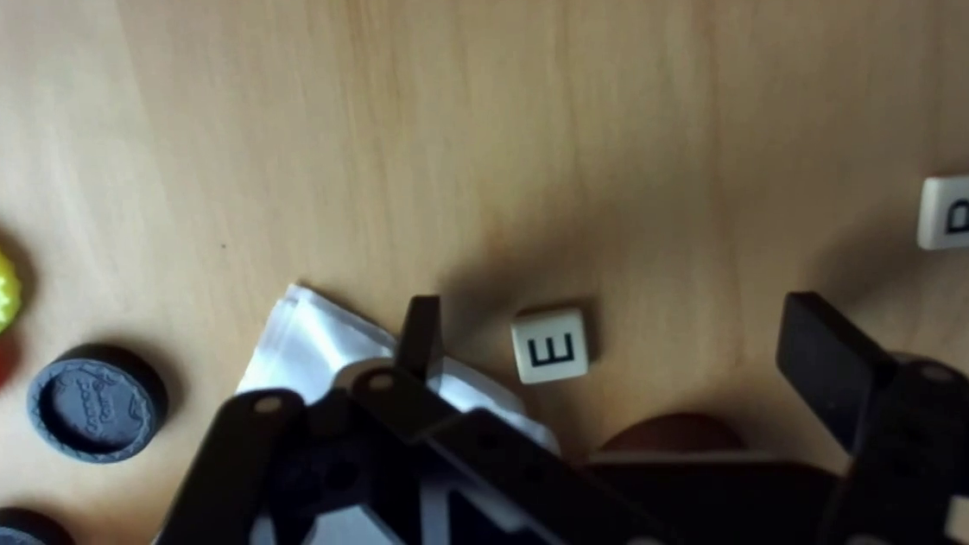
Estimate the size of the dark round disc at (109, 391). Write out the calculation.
True span ≈ 3.3 cm
Opposite edges: (54, 447), (142, 359)
Span in the image = √((142 - 54)² + (447 - 359)²) = 124 px
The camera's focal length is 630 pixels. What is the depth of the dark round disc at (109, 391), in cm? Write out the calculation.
Distance from the camera = focal length × true span / span in the image = 630 × 3.3 / 124 = 16.8 cm
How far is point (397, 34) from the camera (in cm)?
14.1
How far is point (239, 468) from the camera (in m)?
0.092
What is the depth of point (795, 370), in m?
0.152
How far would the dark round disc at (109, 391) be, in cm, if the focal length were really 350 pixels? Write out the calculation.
Distance from the camera = focal length × true span / span in the image = 350 × 3.3 / 124 = 9.3 cm
